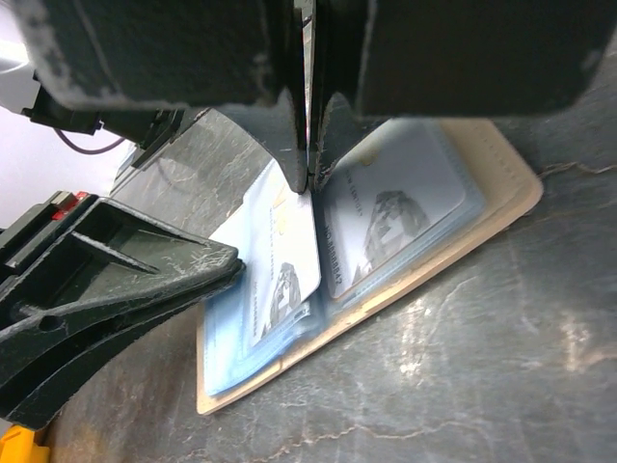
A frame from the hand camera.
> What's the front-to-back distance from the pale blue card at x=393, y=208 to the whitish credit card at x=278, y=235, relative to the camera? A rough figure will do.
4 centimetres
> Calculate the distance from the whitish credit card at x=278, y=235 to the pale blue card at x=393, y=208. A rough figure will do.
6 centimetres
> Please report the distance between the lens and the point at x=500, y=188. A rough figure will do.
9 centimetres
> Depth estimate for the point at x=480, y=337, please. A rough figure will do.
9 centimetres
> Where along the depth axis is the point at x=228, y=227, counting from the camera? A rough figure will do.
22 centimetres
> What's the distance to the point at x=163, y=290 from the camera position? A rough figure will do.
17 centimetres
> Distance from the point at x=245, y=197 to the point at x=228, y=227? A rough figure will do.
2 centimetres
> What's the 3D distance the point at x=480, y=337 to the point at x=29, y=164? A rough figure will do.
81 centimetres
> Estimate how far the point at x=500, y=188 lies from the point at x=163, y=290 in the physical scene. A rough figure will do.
14 centimetres
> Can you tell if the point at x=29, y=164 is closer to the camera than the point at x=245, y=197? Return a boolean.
False
